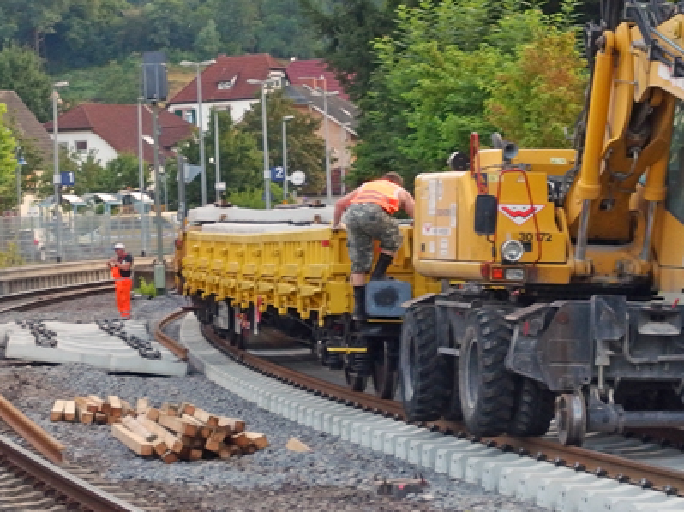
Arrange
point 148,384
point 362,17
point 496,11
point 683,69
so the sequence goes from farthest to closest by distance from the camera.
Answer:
point 362,17, point 496,11, point 148,384, point 683,69

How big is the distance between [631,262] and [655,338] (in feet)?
3.59

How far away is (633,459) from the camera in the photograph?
47.7 ft

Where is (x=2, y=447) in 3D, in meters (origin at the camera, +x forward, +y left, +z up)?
(15.76, 3.00, -1.70)

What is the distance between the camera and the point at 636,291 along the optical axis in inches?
593

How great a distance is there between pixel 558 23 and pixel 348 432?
17367 mm

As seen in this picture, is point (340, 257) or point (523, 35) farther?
point (523, 35)

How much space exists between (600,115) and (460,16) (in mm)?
17713

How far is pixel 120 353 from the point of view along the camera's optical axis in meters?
25.8

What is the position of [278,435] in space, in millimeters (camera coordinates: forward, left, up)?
(17556, 624, -1766)

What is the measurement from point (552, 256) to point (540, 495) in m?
2.69

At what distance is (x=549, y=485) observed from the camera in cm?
1271

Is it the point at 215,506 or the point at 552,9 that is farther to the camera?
the point at 552,9

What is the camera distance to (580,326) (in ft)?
45.8

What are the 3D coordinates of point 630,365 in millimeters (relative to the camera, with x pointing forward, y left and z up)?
(13879, -2224, -846)

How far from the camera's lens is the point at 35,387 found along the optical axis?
73.9 feet

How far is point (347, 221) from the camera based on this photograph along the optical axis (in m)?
19.2

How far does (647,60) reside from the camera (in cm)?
1309

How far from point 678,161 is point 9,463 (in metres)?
6.15

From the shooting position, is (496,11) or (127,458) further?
(496,11)

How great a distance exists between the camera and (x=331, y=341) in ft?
66.3

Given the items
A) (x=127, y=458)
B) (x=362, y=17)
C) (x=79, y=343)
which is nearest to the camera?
(x=127, y=458)

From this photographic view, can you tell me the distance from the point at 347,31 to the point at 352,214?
70.2ft
